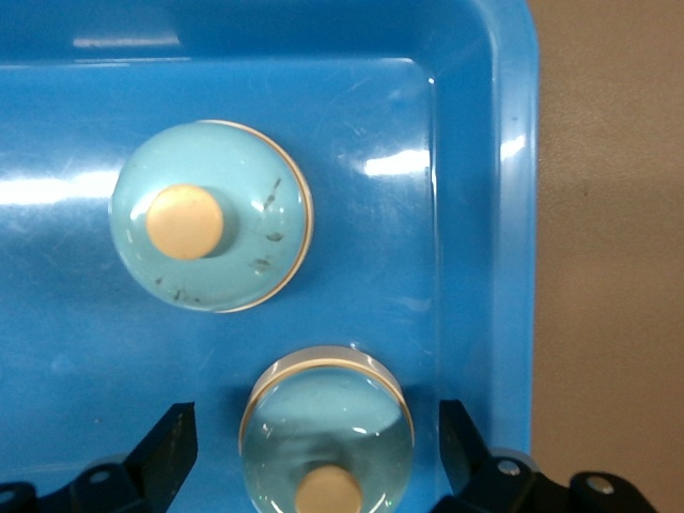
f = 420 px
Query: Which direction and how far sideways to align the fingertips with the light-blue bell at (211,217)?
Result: 2.5 centimeters to the left.
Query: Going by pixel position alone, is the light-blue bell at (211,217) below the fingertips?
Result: No.
